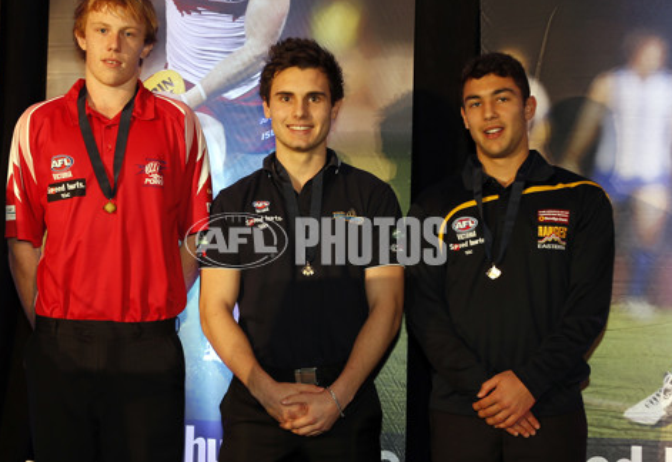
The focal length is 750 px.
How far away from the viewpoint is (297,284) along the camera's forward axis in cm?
229

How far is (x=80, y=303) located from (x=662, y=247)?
2.18 m

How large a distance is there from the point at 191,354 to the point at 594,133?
1.89 m

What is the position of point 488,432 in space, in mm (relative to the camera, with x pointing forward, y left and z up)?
(2296, -466, -616)

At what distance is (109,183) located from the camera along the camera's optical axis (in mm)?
2429

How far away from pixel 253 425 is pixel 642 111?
1.97 m

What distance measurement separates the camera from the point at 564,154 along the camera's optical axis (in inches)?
119

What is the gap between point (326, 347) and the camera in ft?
7.38

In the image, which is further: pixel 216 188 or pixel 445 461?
pixel 216 188

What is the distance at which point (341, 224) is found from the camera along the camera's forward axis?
92.2 inches

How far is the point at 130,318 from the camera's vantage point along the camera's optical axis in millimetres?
2356

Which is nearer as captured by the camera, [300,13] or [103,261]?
[103,261]

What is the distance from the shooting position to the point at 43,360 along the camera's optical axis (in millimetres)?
2338

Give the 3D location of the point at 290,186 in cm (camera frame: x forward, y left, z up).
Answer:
(239, 15, 14)

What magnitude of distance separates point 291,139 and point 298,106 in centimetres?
10

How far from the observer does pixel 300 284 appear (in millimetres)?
2293

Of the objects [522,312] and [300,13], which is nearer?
[522,312]

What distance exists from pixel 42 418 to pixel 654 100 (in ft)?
8.33

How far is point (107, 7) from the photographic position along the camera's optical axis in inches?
99.5

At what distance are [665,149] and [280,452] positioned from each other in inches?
76.4

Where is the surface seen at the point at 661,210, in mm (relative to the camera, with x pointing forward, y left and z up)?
(2986, -1278, 81)
